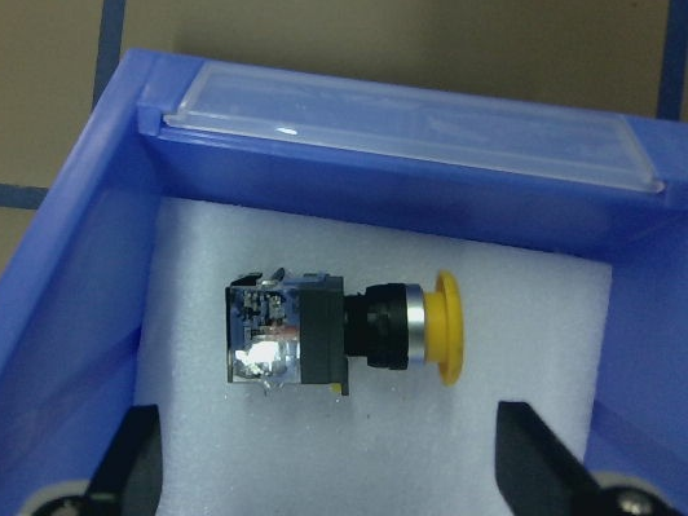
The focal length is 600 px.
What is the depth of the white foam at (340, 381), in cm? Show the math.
Real size ≈ 17.1 cm
Opposite edges: (140, 352), (588, 418)
Size in pixels = √((588 − 140)² + (418 − 352)²) = 453 px
Depth = focal length × real size ÷ size in pixels = 600 × 17.1 ÷ 453 = 22.6 cm
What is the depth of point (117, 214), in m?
0.189
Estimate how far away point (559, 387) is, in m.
0.225
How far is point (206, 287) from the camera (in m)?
0.232
